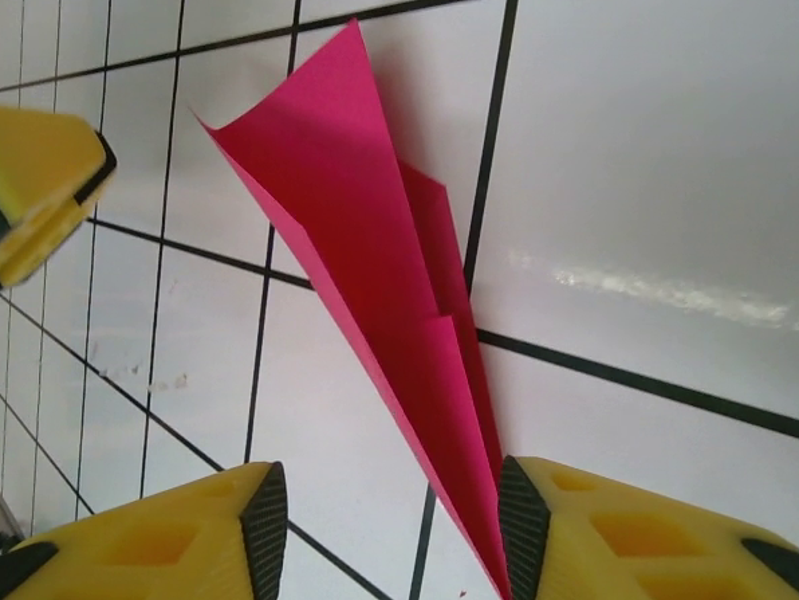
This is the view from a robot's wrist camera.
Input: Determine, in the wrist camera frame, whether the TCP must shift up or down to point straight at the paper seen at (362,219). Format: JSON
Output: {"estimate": "up"}
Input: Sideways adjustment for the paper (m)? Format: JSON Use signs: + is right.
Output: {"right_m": -0.009}
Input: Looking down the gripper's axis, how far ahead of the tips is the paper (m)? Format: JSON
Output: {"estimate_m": 0.102}
